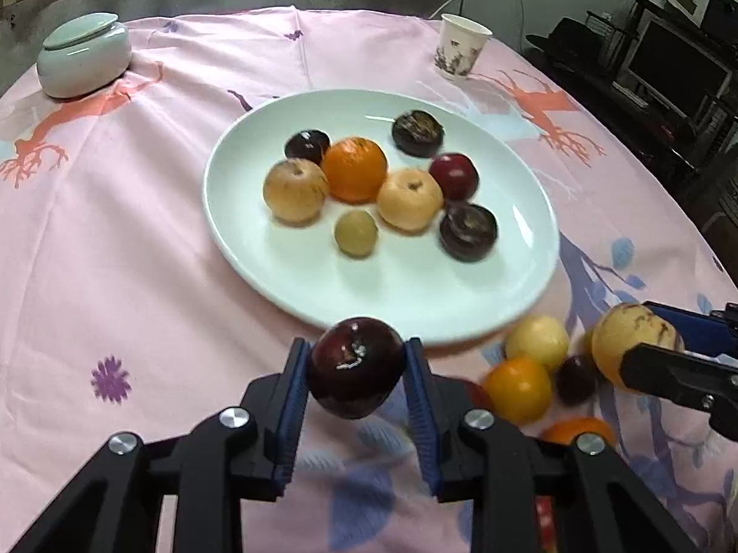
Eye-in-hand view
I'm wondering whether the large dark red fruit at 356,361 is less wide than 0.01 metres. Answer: no
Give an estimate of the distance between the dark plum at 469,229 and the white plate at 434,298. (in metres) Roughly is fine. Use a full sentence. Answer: The actual distance between the dark plum at 469,229 and the white plate at 434,298 is close to 0.05 metres.
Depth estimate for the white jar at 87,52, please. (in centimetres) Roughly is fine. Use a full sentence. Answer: Along the camera's viewing axis, the white jar at 87,52 is 32 centimetres out.
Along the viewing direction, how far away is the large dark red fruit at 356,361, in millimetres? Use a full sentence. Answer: From the viewpoint of this photo, the large dark red fruit at 356,361 is 103 millimetres away.
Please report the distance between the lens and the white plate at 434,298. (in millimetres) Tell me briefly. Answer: The white plate at 434,298 sits 228 millimetres from the camera.
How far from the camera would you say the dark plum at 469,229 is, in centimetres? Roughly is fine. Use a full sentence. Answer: The z-distance from the camera to the dark plum at 469,229 is 24 centimetres.
